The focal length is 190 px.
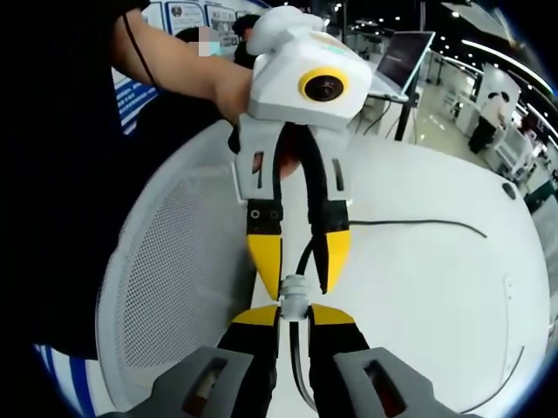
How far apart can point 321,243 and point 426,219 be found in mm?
313

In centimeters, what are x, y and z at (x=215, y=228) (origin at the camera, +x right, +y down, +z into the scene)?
(-10.9, 1.8, 26.4)

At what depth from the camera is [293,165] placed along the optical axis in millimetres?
162

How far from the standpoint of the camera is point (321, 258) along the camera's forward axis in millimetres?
132

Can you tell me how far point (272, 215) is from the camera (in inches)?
4.65

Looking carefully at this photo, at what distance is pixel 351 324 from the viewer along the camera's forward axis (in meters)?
0.07

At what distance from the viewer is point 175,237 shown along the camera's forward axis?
0.21 metres

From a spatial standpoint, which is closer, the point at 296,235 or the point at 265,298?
the point at 265,298

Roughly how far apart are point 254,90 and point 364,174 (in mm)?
351

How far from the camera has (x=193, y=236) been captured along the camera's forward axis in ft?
0.76

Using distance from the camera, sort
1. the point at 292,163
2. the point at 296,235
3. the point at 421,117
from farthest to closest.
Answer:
the point at 421,117
the point at 296,235
the point at 292,163

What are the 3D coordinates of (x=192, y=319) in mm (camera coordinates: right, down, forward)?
(-132, 142, 201)

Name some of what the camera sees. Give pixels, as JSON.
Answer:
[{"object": "cable gland", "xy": [294, 297]}]

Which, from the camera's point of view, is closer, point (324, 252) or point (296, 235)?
point (324, 252)

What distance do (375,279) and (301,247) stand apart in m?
0.13

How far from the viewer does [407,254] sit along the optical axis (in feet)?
0.87

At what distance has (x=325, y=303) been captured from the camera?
23.6 cm

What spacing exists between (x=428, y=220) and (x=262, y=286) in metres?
0.34
